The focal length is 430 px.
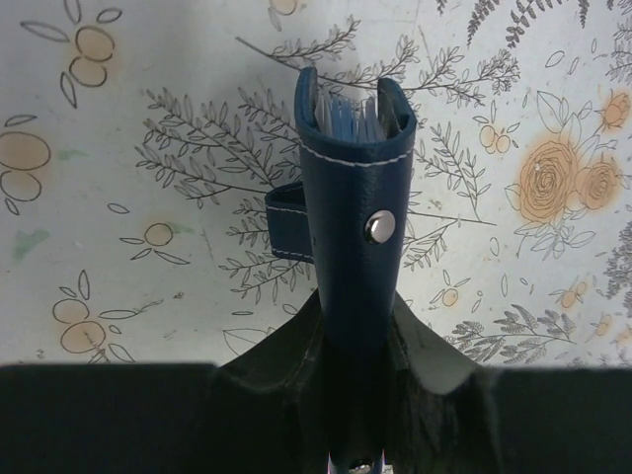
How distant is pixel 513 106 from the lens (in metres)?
0.185

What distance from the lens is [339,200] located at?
7.7 centimetres

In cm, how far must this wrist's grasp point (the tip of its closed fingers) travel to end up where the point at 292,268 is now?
3.2

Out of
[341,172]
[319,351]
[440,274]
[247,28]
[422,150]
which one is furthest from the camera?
[440,274]

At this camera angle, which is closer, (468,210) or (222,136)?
(222,136)

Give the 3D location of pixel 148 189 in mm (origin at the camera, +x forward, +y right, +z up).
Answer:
(143, -53, 15)

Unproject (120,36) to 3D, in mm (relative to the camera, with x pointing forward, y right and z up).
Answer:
(130, -56, 58)

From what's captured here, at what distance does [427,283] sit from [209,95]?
0.121 meters

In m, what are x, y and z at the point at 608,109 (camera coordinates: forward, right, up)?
(0.207, 0.152, 0.067)

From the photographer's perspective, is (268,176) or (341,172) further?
(268,176)

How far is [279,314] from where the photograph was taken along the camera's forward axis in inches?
6.77

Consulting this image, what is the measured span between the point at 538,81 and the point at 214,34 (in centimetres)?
14.3

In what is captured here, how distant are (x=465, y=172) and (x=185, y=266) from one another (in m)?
0.123

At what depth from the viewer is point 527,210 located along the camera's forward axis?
0.674 ft

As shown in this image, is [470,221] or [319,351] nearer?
[319,351]

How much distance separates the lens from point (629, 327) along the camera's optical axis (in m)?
0.267

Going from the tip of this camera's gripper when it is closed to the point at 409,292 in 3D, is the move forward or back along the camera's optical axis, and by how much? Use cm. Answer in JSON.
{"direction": "forward", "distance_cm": 4.4}

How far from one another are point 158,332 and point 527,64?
0.188 meters

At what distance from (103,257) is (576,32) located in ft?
0.718

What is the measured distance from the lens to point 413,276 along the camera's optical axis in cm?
19.0

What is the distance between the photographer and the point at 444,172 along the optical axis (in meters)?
0.182

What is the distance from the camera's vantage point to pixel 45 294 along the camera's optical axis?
0.141m

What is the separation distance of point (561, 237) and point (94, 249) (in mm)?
218

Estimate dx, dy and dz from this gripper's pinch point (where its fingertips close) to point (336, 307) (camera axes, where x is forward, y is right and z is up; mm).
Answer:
(-57, -10, 5)

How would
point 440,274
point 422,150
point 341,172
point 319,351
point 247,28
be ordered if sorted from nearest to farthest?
1. point 341,172
2. point 319,351
3. point 247,28
4. point 422,150
5. point 440,274

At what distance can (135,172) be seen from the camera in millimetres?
141

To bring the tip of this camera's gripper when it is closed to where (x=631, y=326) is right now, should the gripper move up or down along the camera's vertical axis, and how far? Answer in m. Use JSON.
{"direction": "down", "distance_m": 0.041}
